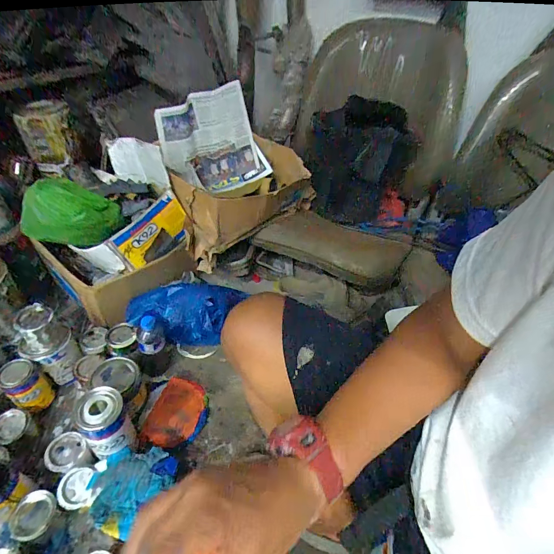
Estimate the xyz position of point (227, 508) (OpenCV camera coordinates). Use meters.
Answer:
(-0.036, 0.170, 0.253)

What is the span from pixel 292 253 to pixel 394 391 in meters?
0.69

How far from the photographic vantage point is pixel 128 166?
1052mm

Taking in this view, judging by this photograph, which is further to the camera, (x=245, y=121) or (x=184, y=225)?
(x=245, y=121)

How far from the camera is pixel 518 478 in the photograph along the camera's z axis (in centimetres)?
26.9

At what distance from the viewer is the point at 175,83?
105.7cm

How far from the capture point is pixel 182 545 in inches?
9.17

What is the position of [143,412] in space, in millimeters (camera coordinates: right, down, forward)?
(-315, 319, 812)

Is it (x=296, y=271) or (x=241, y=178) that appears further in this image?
(x=296, y=271)

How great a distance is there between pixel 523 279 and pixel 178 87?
44.13 inches

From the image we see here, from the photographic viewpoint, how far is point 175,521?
0.25 metres

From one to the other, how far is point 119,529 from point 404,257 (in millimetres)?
906

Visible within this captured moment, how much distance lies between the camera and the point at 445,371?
358 mm

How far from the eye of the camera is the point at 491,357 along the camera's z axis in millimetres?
298

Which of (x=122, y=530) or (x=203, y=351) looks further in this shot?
(x=203, y=351)

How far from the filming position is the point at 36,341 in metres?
0.75

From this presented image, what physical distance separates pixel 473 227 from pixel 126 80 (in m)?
1.26

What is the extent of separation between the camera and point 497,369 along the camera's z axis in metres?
0.29

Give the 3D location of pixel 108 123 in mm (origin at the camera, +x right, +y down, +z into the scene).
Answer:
(-543, -497, 1110)

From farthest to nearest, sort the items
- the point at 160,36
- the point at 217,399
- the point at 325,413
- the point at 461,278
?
1. the point at 160,36
2. the point at 217,399
3. the point at 325,413
4. the point at 461,278

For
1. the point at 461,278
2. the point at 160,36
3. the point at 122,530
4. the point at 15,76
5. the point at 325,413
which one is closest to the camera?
the point at 461,278

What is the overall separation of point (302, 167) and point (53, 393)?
84.0 centimetres

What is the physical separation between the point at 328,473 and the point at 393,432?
91 millimetres
